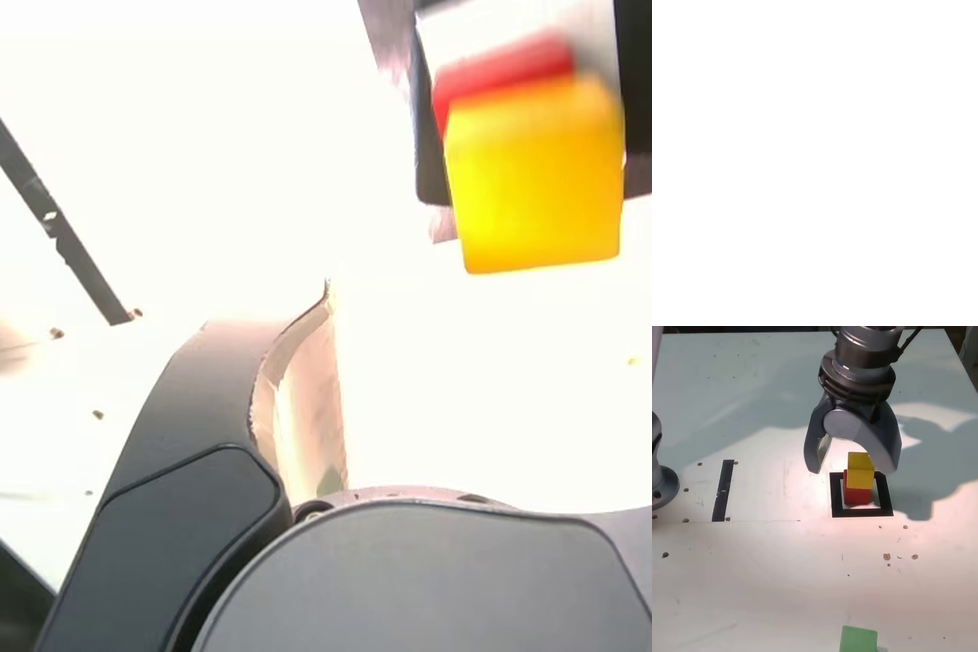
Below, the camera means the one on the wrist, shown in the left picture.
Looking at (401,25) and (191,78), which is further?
(191,78)

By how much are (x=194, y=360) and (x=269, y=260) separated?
0.557 feet

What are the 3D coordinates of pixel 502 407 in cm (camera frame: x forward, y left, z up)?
(27.4, -9.2, -4.3)

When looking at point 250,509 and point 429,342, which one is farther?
point 429,342

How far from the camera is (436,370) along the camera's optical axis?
10.66 inches

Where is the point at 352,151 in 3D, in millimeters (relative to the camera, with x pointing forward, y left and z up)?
(217, -11, 72)

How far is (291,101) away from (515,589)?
0.656 feet

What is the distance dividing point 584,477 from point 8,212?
340 millimetres

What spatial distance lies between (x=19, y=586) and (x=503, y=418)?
51.6 centimetres

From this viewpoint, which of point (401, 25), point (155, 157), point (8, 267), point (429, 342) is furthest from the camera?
point (8, 267)

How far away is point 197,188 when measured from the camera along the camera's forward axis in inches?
9.60

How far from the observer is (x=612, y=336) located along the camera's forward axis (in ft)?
0.774

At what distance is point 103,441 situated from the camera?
1.230ft

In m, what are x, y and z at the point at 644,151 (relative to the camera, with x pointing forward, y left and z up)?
(0.191, -0.117, 0.064)

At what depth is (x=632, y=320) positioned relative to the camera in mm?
230

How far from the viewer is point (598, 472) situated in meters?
0.284

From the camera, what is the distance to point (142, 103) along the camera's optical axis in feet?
0.744

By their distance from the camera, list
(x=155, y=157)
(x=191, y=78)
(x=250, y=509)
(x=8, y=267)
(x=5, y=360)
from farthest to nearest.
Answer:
(x=5, y=360) > (x=8, y=267) > (x=155, y=157) > (x=191, y=78) > (x=250, y=509)

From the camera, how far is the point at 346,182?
0.739 ft

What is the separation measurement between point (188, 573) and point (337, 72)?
19.0 centimetres

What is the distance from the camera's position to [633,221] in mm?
206

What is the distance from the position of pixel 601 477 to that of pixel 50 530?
0.449 m

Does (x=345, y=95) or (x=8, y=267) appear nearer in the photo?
(x=345, y=95)
